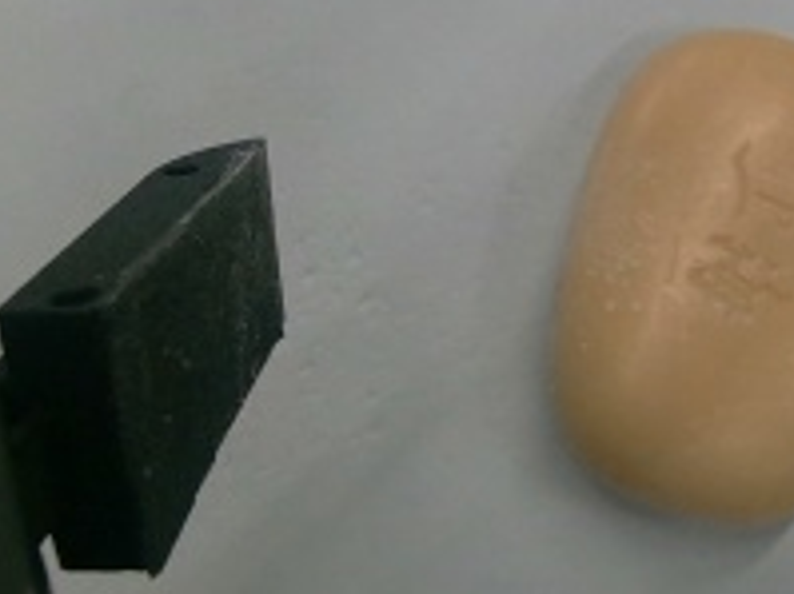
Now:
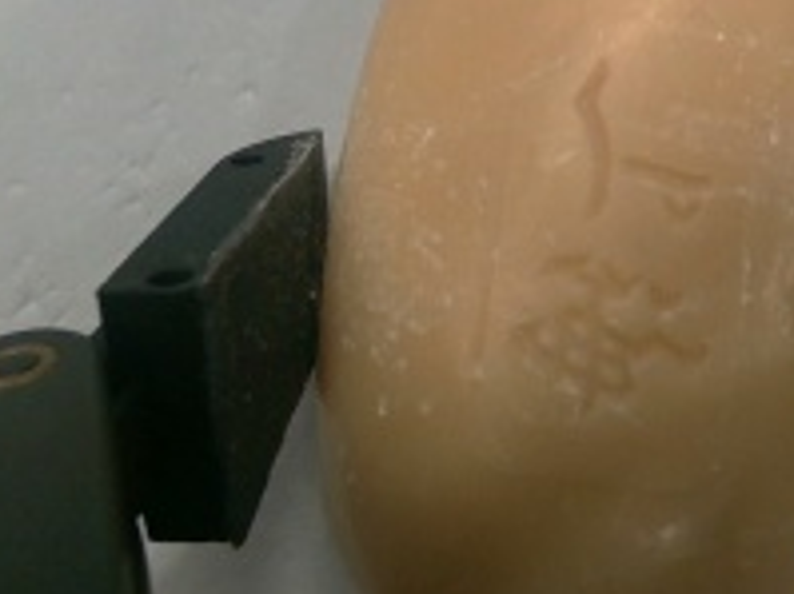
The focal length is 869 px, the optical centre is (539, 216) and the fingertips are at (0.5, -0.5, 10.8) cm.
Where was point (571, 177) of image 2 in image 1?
[726, 196]
